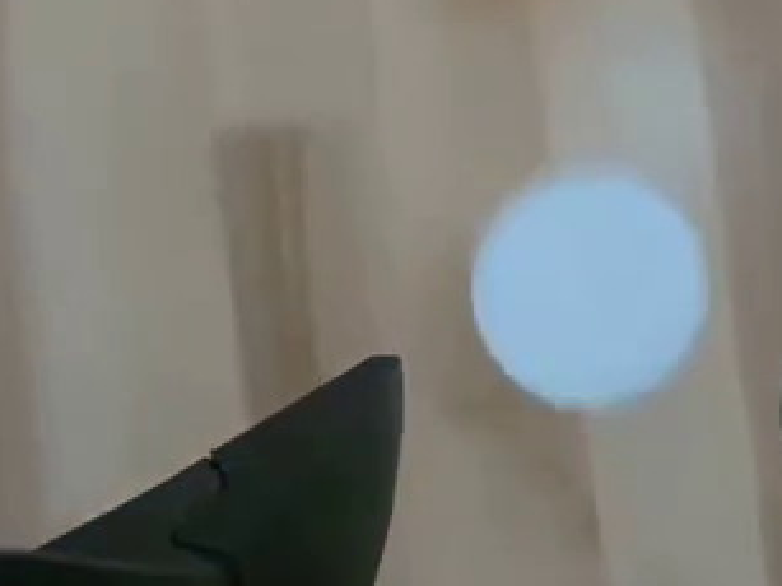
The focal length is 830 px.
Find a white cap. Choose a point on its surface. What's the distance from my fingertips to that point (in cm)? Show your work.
Where the fingertips would meet: pixel (595, 384), depth ≈ 10.9 cm
White cap: pixel (592, 263), depth ≈ 16.2 cm
Forward = object depth - fingertip depth = 16.2 - 10.9 = 5.3 cm
Right of the fingertips ≈ 0.5 cm
Down from the fingertips ≈ -1.5 cm
Straight-line distance = √(forward² + right² + down²) = √(5.3² + 0.5² + (-1.5)²) = 5.5 cm
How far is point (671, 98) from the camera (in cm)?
23.1
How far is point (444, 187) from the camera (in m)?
0.23
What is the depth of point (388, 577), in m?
0.22
